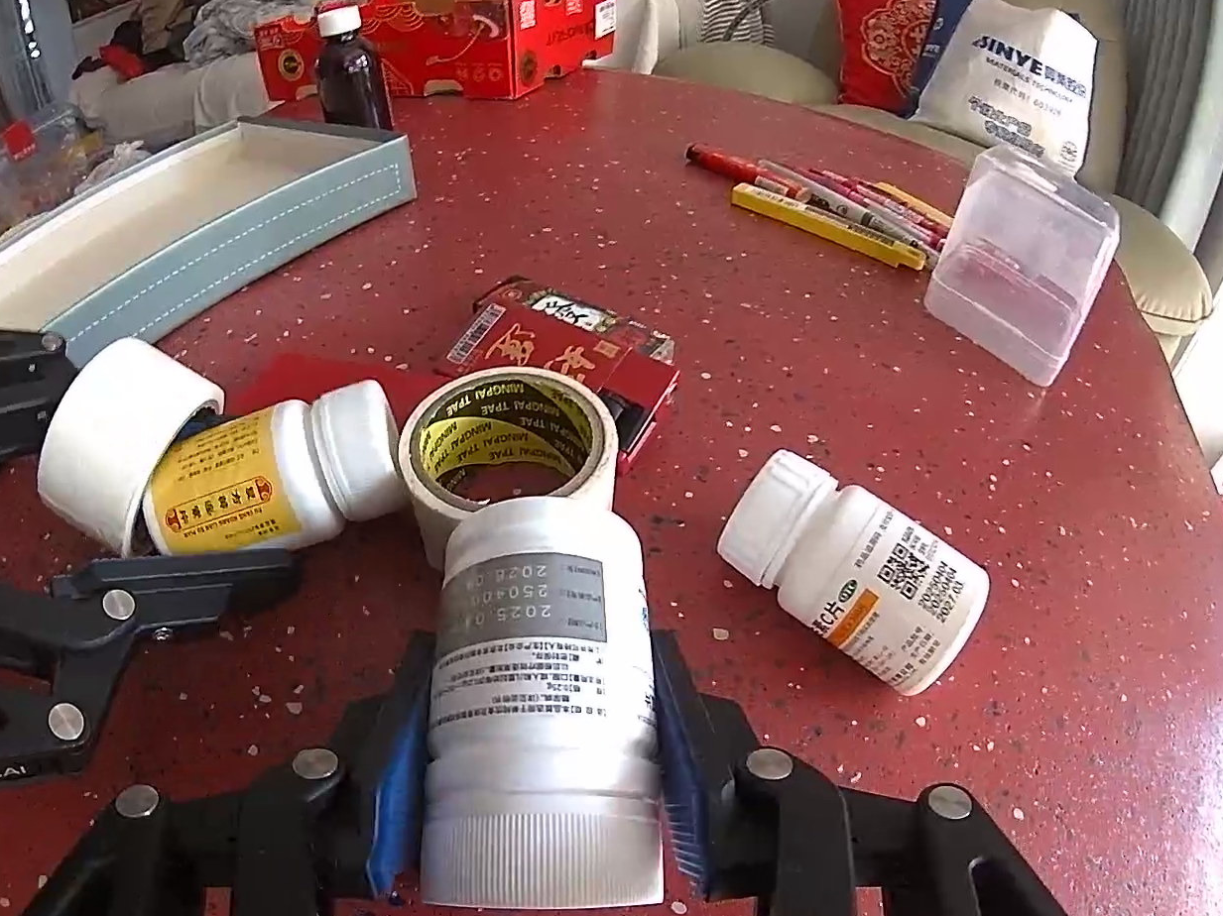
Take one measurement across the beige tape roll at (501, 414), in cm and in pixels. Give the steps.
True span ≈ 4.7 cm
Edges: (406, 488), (610, 416)
Span in pixels = sqrt((610 - 406)^2 + (488 - 416)^2) = 216 px
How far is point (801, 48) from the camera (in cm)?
111.2
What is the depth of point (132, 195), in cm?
31.2
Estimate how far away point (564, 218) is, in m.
0.263
